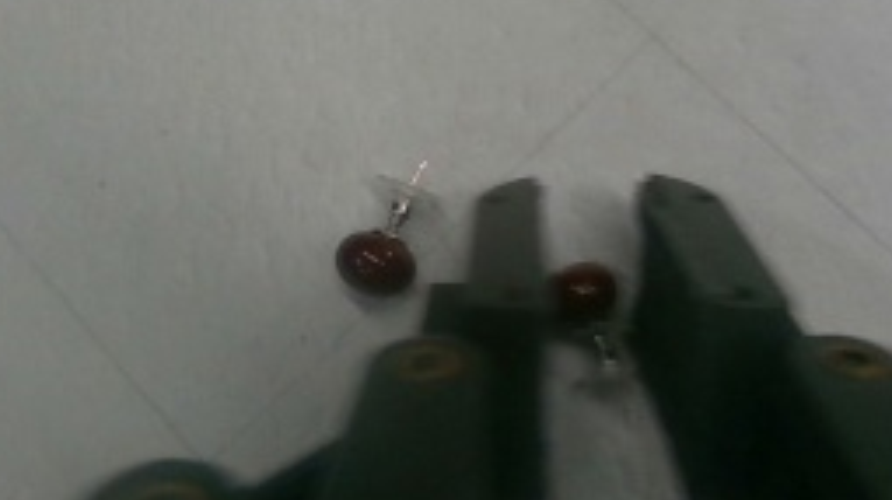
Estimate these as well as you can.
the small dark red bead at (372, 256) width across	0.011 m
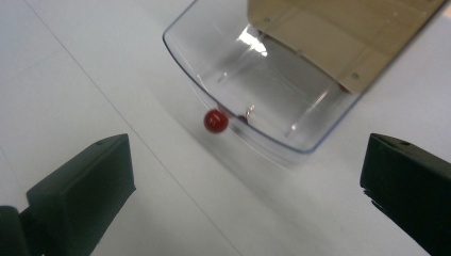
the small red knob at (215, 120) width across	0.016 m
